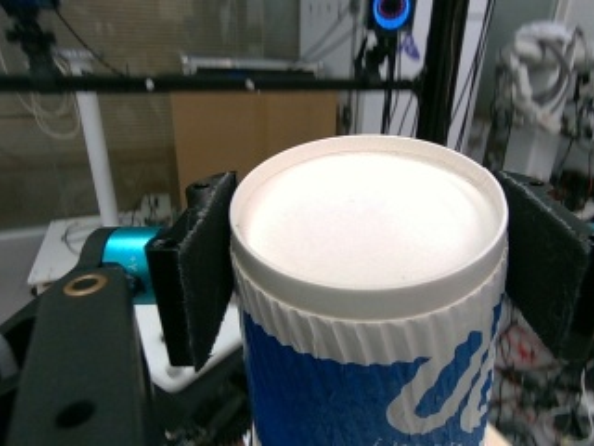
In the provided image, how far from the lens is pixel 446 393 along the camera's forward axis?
7.8 centimetres

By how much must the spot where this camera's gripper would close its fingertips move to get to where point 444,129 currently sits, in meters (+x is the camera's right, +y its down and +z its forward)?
(0.468, -0.315, 1.179)

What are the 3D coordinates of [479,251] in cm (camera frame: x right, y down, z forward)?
(3.6, 0.6, 7.7)

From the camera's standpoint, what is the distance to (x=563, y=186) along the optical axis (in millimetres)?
2756

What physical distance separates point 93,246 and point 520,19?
345.0 centimetres

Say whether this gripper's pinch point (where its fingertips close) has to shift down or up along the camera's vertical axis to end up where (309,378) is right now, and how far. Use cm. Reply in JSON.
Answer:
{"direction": "down", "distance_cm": 2.4}

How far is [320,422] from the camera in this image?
0.081 m

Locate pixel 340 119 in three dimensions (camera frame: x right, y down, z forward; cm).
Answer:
(21.7, -50.5, 196.9)

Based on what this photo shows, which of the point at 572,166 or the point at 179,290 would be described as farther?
the point at 572,166

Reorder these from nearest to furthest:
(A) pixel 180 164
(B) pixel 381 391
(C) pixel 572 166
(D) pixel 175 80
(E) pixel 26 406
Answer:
(E) pixel 26 406 < (B) pixel 381 391 < (D) pixel 175 80 < (A) pixel 180 164 < (C) pixel 572 166

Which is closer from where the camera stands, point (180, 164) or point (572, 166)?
point (180, 164)

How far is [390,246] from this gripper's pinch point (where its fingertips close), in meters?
0.029

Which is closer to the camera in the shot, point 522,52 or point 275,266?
point 275,266

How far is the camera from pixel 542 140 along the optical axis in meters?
2.649

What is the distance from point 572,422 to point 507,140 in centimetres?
215.6

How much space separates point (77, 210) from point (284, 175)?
8.676 ft

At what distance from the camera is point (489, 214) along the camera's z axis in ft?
0.284

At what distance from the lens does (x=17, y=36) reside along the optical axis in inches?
33.95

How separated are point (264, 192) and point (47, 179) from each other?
259.6 centimetres

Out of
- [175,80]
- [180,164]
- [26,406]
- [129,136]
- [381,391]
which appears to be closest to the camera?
[26,406]

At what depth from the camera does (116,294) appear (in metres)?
0.070

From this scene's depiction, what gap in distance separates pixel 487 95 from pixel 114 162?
8.437 ft

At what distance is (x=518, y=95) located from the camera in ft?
7.873

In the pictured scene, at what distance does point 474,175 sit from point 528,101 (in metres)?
2.776

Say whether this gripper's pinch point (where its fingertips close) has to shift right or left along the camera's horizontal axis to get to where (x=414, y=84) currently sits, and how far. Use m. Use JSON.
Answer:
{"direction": "right", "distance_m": 0.355}

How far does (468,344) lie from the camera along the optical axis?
7.7 centimetres

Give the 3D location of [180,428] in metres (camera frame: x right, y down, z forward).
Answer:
(-0.051, 0.091, 0.183)
